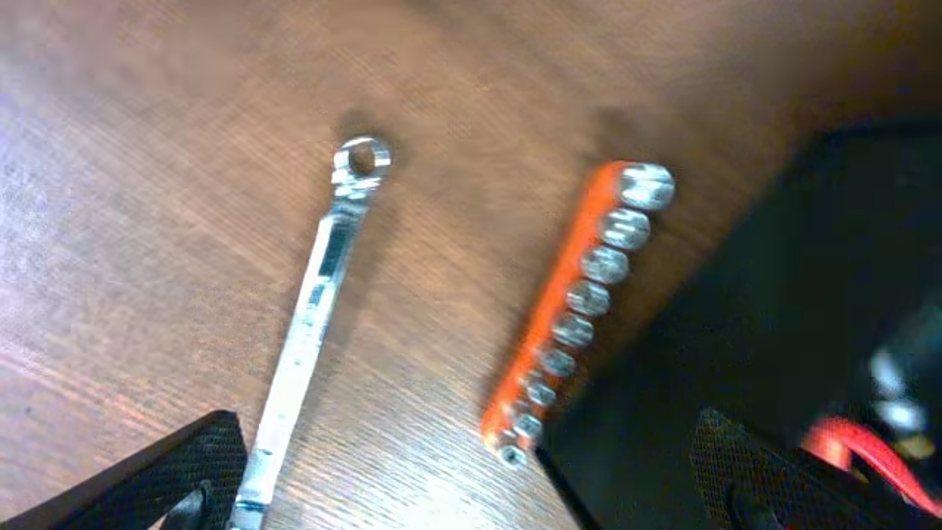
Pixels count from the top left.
Which way in the image would the orange socket rail @ (579, 301) need to slide to cover the silver wrench @ (308, 318), left or right? Left.
From the camera, which is not to the right of the other, the silver wrench @ (308, 318) or the orange socket rail @ (579, 301)? The silver wrench.
